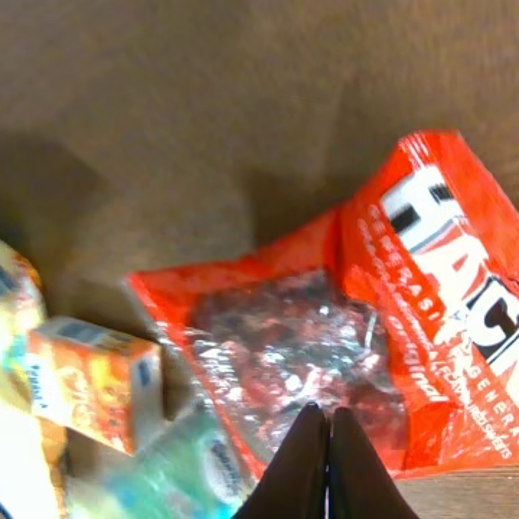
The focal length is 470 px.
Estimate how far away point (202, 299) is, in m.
0.151
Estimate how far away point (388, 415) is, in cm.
14.3
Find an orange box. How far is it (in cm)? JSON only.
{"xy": [92, 365], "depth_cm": 22.7}
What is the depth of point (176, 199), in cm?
21.2
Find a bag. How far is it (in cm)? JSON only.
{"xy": [410, 315], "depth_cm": 13.3}
